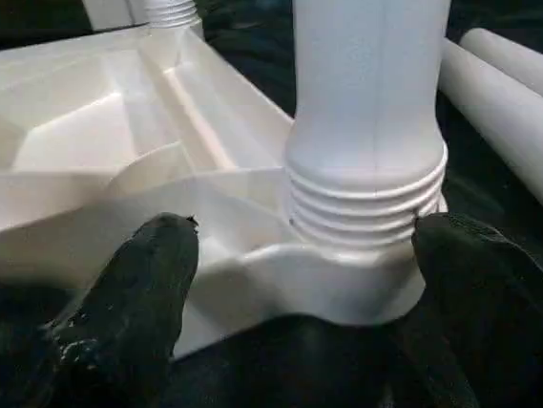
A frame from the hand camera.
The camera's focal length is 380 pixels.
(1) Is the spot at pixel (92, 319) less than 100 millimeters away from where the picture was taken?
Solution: Yes.
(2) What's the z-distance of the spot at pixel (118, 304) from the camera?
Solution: Approx. 6.5 centimeters.
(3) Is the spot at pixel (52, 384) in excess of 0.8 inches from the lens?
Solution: Yes.
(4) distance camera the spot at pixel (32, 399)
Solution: Approx. 5.1 centimeters.
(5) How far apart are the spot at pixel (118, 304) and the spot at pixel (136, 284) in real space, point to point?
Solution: Approx. 0.6 centimeters.
